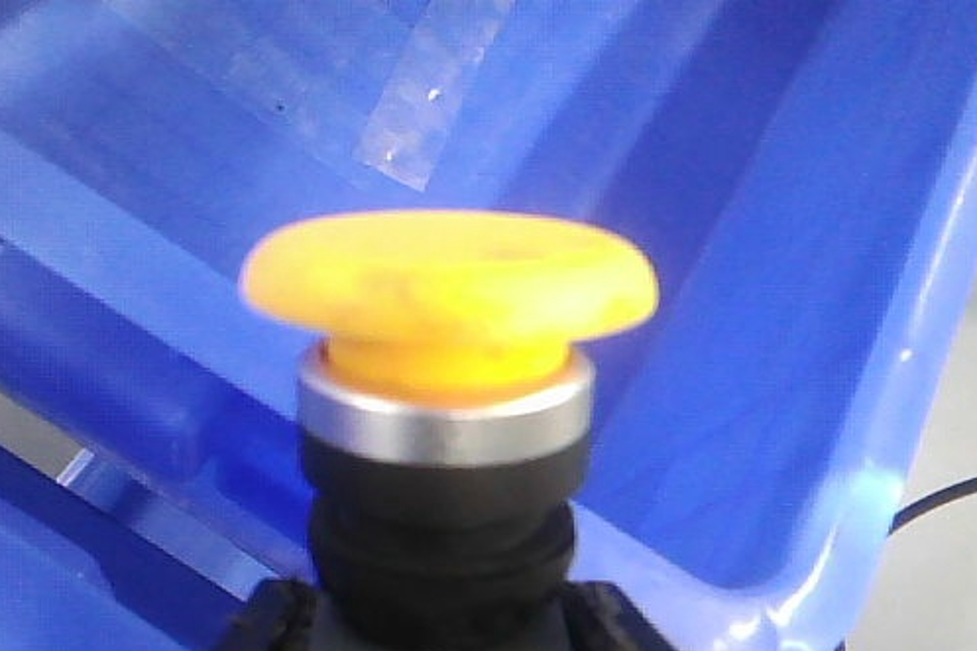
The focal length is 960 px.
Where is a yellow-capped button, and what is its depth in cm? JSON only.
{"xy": [441, 305], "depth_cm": 8.8}
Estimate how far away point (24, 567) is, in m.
0.136
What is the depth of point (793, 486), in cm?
18.2
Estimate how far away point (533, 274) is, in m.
0.090
